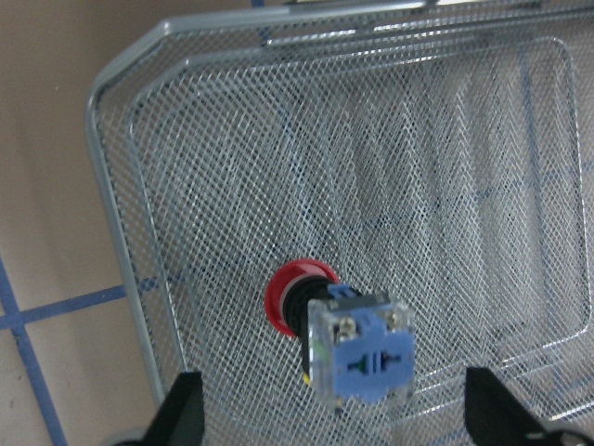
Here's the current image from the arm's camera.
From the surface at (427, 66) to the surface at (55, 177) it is 11.2 inches.
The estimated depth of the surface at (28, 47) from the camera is 11.8 inches.
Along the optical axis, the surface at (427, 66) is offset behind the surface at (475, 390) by 7.0 inches.
